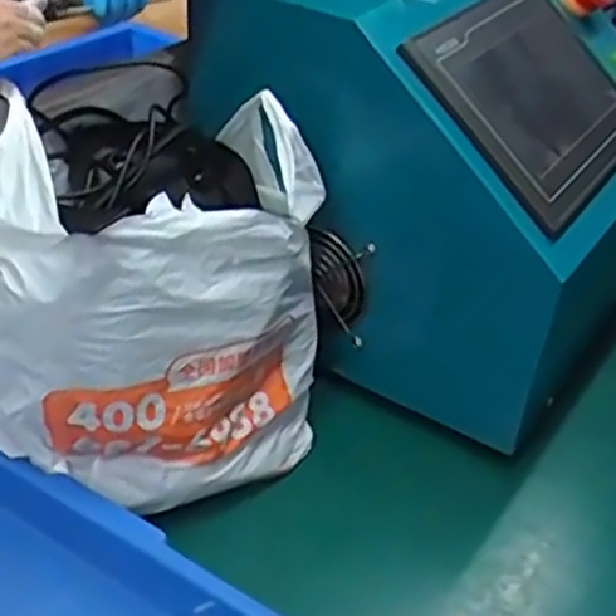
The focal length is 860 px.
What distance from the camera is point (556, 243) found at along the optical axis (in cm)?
52.9

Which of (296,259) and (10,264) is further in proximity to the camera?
(296,259)

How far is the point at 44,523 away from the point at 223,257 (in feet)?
0.688

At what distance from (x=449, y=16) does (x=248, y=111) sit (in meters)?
0.140

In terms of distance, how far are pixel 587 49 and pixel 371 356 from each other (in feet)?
0.913

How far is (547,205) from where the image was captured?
20.92 inches

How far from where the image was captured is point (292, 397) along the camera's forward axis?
1.910 ft

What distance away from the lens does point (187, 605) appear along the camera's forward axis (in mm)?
489

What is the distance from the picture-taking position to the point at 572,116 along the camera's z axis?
59.2 centimetres

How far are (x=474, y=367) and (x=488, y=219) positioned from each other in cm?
11.8

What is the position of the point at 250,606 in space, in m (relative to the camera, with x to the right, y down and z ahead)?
(-0.031, 0.159, 0.450)

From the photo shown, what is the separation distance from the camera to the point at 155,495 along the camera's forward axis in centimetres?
53.0

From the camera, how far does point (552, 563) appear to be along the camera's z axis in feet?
1.841

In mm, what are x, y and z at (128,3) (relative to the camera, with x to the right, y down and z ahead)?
(-233, -394, 1141)

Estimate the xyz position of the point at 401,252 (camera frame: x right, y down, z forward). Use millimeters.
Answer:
(63, -37, 583)

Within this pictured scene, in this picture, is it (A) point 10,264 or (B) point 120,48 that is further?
(B) point 120,48

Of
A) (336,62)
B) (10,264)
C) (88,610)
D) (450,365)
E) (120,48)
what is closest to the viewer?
(10,264)

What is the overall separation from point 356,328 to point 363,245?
7.1cm

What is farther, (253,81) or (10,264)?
(253,81)

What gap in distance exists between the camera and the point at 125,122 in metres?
0.596

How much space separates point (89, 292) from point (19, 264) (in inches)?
1.50

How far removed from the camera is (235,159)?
0.616m

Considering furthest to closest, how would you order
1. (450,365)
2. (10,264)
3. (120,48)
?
(120,48), (450,365), (10,264)
